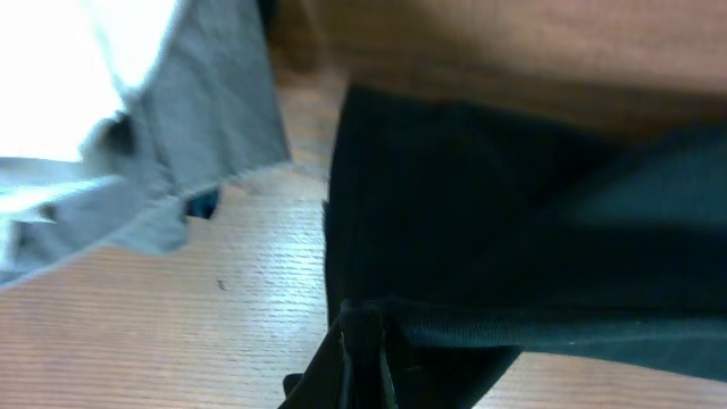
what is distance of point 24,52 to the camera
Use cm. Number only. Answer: 9.6
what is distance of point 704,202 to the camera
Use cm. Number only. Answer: 22.0
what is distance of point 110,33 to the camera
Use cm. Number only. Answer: 10.3
